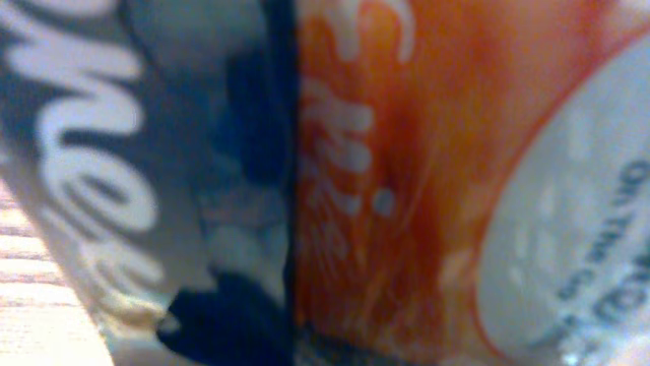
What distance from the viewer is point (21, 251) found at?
0.106 m

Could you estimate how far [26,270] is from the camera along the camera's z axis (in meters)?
0.109

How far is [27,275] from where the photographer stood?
0.110 meters

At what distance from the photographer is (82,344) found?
127mm

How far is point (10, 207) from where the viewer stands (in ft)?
0.323
